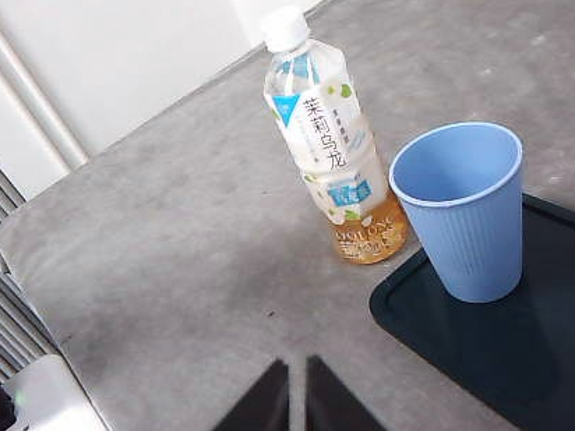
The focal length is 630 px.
### Quick check: width of the pale bottle at pixel (325, 161), in cm? Leave out the unit.
5.9

### Quick one: depth of the pale bottle at pixel (325, 161), in cm? Leave out the unit.
43.7

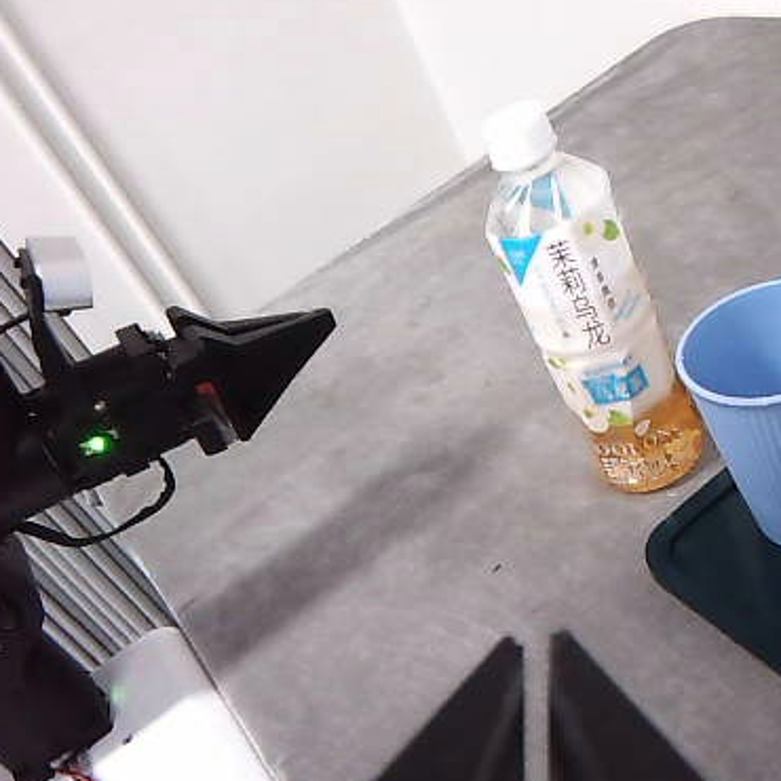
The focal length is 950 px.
### Quick check: width of the jasmine bottle at pixel (592, 334), in cm? Leave out the unit.
5.7

### Quick one: depth of the jasmine bottle at pixel (592, 334), in cm? Leave out the unit.
43.4

